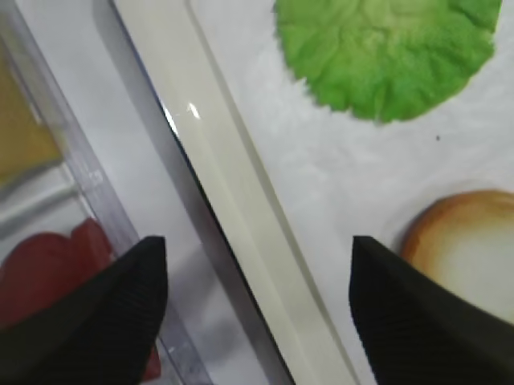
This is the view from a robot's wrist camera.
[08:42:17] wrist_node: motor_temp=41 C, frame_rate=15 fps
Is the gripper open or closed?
The gripper is open, with a gap between its fingertips.

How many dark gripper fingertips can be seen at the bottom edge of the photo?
Two

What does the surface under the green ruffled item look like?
It is a plain, smooth, whitish surface.

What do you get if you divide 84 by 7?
Dividing 84 by 7 gives 12.

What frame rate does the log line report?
15 fps

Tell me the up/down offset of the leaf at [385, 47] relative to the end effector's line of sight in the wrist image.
6 centimeters up

